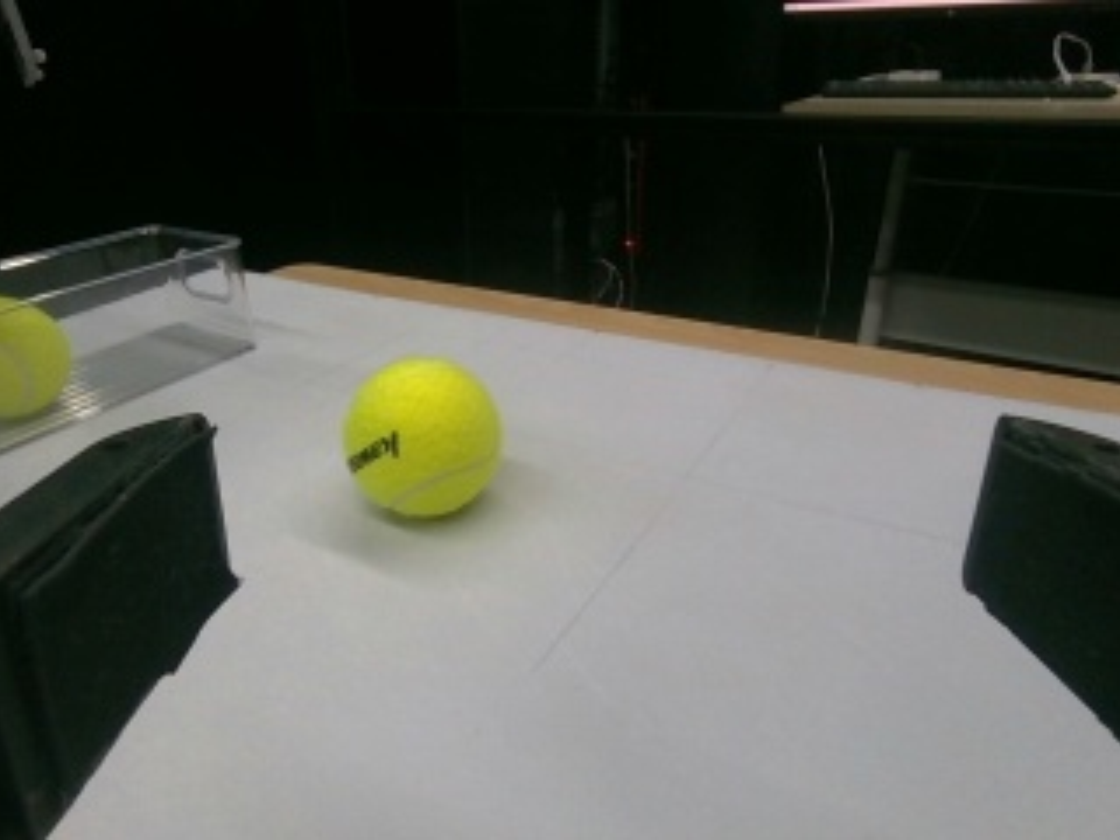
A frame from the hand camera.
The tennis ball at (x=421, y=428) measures 2.4 in across.
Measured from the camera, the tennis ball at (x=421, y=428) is 11.4 in away.
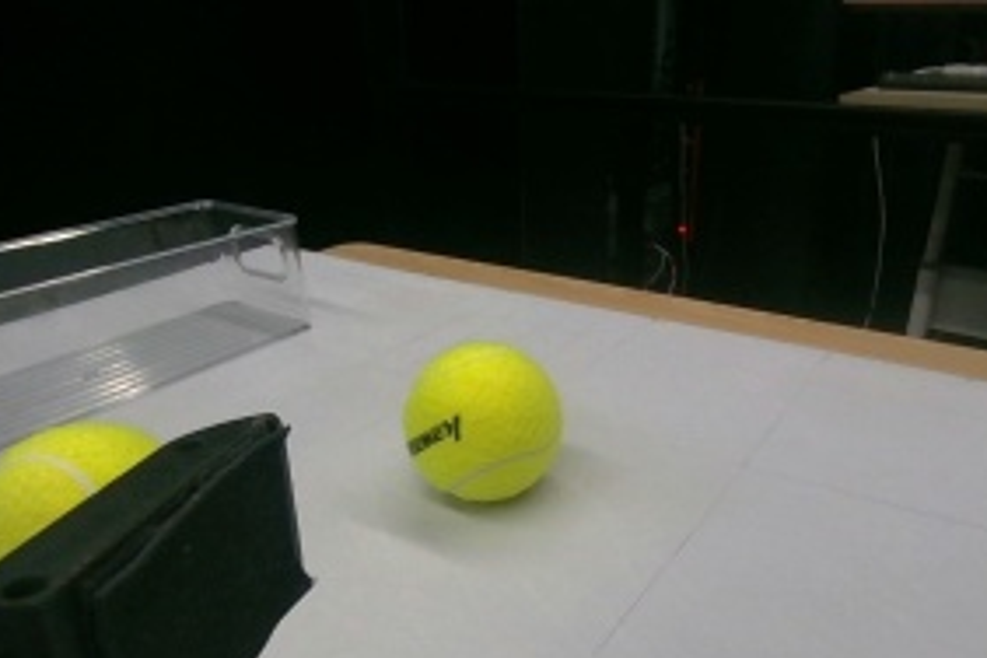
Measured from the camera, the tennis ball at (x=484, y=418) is 11.4 in away.
